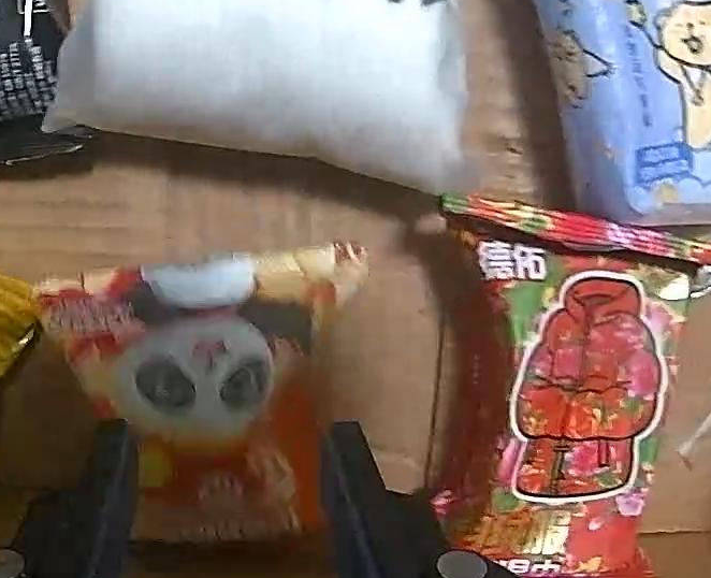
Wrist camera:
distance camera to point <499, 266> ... 6.1 inches
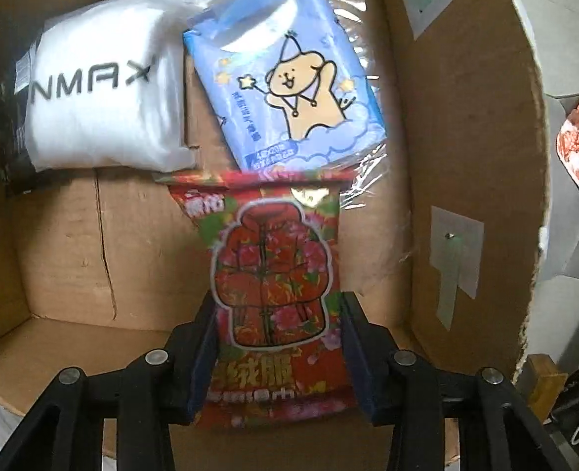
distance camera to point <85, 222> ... 7.2 inches
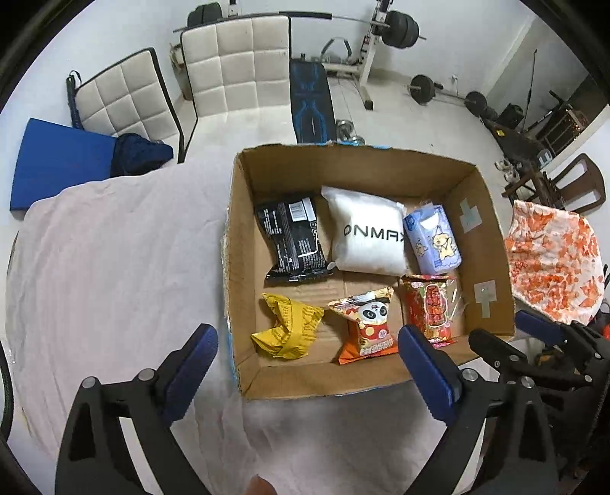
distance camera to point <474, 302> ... 11.4 inches
